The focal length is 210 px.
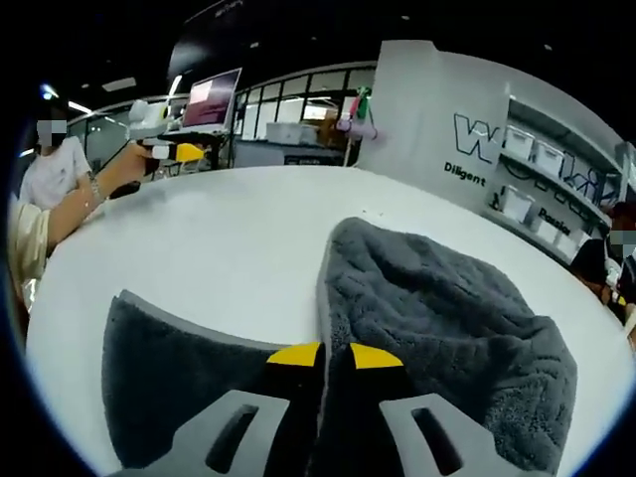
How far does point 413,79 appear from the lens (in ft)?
6.140

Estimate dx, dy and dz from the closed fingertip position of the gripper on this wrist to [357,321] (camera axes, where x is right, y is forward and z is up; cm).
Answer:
(0.7, 0.4, 0.7)

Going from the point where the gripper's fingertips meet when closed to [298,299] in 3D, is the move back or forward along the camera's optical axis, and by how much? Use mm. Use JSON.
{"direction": "forward", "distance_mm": 44}

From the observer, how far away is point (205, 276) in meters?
0.170

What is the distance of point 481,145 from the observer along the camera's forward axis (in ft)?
5.695

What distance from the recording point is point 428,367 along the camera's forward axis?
0.106 m

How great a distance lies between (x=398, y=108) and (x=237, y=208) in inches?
106.17

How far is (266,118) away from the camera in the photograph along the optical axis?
491.7 cm

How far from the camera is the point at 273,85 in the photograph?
442.8 cm

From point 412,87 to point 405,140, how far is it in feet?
2.507

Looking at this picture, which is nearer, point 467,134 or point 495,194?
point 495,194

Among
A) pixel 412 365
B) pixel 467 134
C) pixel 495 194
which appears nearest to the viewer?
pixel 412 365

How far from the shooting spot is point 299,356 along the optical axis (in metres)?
0.091

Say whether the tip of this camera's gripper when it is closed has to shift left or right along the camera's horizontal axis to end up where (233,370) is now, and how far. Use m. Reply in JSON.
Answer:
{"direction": "left", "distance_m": 0.065}

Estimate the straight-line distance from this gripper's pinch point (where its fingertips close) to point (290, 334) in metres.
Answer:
0.041

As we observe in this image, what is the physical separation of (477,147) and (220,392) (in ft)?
8.998

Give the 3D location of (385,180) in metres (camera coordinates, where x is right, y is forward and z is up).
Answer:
(0.240, 0.861, 0.296)

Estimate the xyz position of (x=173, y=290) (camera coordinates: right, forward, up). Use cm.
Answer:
(-13.7, 14.4, -3.7)

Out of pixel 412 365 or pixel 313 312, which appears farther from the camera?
pixel 313 312

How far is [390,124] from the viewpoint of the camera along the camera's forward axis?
2279 millimetres

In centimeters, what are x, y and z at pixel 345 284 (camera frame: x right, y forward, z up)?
(1.3, 17.1, -3.0)

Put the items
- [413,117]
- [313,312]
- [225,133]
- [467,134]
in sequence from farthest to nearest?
[413,117]
[467,134]
[225,133]
[313,312]

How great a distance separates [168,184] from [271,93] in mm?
6011

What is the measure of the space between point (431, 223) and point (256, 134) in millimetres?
6344

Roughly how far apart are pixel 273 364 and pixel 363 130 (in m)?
2.437

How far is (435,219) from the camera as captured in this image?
0.474 m

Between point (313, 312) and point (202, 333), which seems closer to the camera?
point (202, 333)
